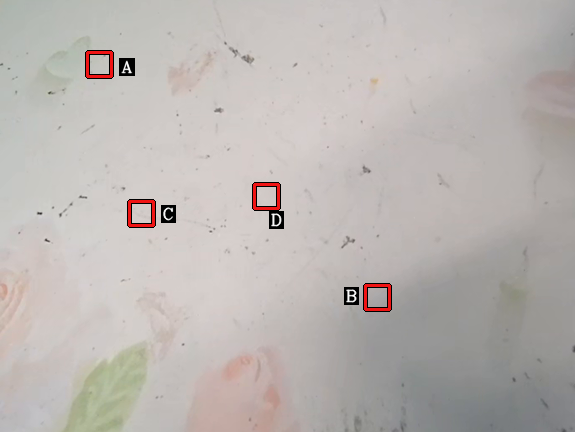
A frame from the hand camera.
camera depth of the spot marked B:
214 mm
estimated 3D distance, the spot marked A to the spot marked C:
126 mm
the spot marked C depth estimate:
281 mm
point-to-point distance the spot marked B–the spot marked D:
71 mm
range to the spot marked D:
257 mm
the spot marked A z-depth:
358 mm
